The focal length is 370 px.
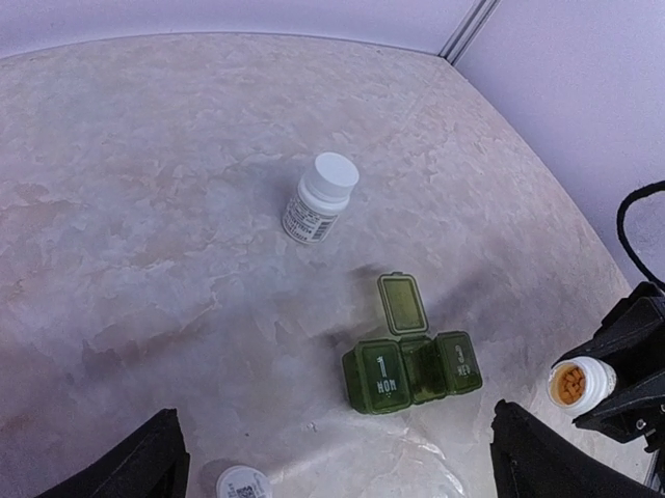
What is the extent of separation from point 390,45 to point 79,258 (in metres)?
0.60

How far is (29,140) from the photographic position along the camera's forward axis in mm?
199

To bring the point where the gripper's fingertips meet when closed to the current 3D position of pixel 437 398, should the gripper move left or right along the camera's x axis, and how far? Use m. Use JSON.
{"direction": "right", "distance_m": 0.060}

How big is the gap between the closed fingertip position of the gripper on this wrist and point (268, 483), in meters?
0.09

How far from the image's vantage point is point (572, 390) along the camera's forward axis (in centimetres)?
13.1

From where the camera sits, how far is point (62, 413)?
13.3 cm

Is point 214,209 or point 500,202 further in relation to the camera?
point 500,202

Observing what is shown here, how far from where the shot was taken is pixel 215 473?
5.92 inches

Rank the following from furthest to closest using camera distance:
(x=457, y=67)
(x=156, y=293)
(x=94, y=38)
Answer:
1. (x=457, y=67)
2. (x=94, y=38)
3. (x=156, y=293)

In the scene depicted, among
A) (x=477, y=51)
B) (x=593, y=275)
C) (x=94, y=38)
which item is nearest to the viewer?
(x=94, y=38)

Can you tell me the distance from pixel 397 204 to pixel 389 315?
125 mm

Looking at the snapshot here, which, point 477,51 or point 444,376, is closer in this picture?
point 444,376

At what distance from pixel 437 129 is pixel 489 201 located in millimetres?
116

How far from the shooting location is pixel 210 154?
26.1 cm

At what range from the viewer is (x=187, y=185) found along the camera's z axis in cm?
23.7

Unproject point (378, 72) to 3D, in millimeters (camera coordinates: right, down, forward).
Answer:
(61, -242, 458)

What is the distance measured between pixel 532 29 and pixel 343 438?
2.369ft

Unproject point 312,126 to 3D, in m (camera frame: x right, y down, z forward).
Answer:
(-0.020, -0.115, 0.327)

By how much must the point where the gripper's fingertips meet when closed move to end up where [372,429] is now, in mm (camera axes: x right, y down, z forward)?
(21, 53, 101)

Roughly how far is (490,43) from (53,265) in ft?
2.54

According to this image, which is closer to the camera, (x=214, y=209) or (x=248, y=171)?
(x=214, y=209)

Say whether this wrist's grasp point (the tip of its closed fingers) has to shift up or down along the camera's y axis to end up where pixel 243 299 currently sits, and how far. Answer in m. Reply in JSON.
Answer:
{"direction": "up", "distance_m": 0.022}

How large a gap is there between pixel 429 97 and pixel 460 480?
464 millimetres

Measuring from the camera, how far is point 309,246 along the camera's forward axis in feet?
0.82

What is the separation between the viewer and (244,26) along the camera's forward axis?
0.42 m

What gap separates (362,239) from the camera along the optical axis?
27.3 cm

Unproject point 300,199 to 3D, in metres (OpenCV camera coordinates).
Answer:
(-0.020, -0.030, 0.222)
